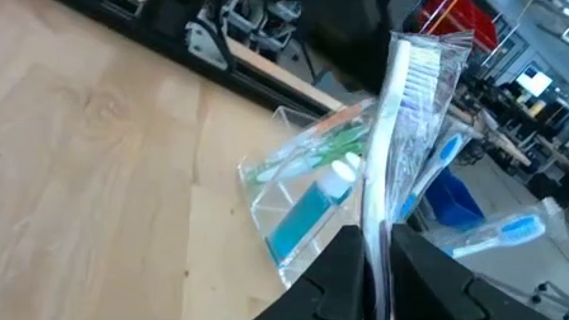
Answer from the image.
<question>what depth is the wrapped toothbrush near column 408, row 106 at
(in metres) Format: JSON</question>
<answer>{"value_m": 0.114}</answer>
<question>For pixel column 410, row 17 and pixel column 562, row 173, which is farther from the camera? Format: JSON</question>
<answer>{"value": "pixel column 562, row 173"}</answer>
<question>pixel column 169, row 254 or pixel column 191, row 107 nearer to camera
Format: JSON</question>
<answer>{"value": "pixel column 169, row 254"}</answer>
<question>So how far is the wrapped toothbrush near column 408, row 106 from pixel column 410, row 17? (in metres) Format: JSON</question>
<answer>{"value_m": 0.101}</answer>
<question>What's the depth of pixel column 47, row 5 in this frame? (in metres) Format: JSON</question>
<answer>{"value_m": 0.438}</answer>
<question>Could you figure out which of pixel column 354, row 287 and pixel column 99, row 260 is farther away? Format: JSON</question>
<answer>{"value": "pixel column 99, row 260"}</answer>
